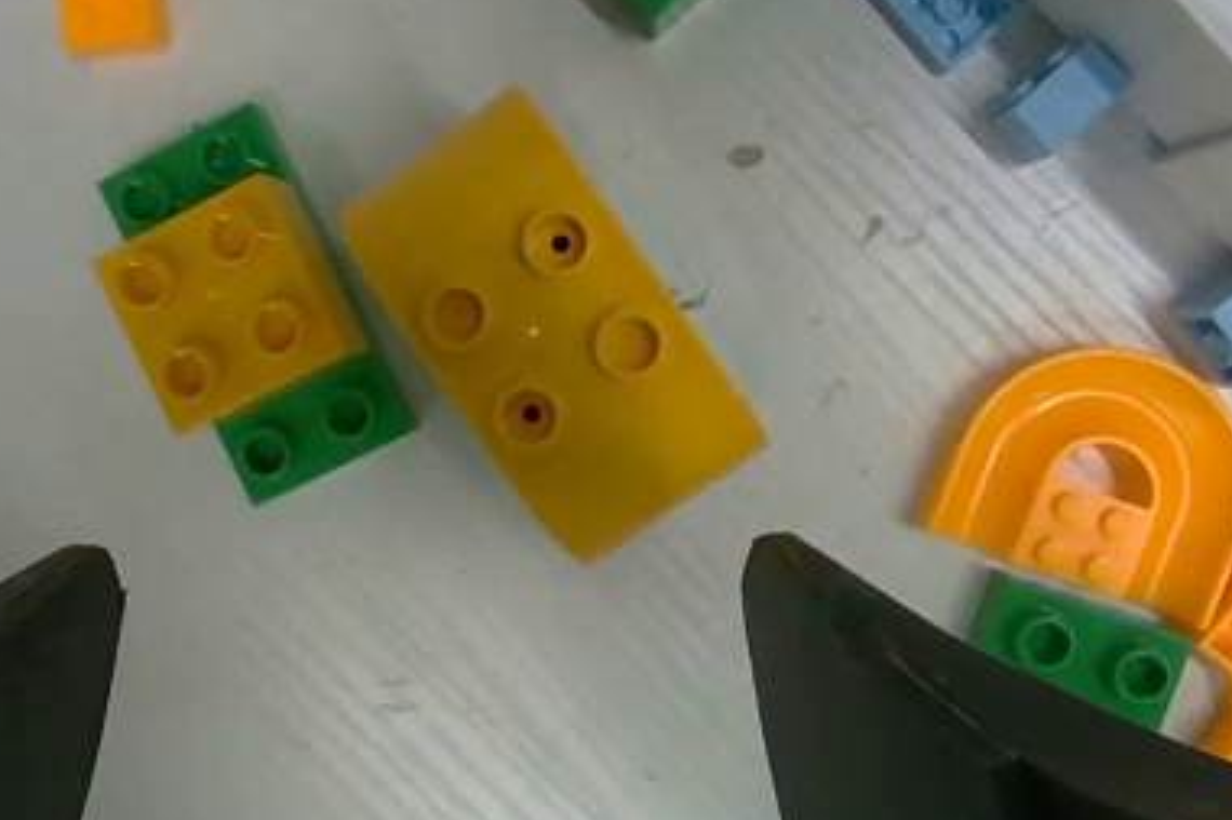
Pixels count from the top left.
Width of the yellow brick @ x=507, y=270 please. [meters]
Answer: The yellow brick @ x=507, y=270 measures 0.031 meters across.
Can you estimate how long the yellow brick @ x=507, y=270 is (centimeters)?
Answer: A ruler laid along the yellow brick @ x=507, y=270 would read about 5.8 centimeters.
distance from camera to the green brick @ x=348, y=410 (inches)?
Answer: Measured from the camera, the green brick @ x=348, y=410 is 8.6 inches away.
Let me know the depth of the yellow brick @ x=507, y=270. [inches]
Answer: Along the camera's viewing axis, the yellow brick @ x=507, y=270 is 6.6 inches out.
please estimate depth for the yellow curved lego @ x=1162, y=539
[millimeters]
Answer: Looking through the camera, the yellow curved lego @ x=1162, y=539 is about 207 millimeters away.
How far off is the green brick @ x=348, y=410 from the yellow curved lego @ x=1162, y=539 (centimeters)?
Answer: The yellow curved lego @ x=1162, y=539 and the green brick @ x=348, y=410 sit about 13.5 centimeters from each other.
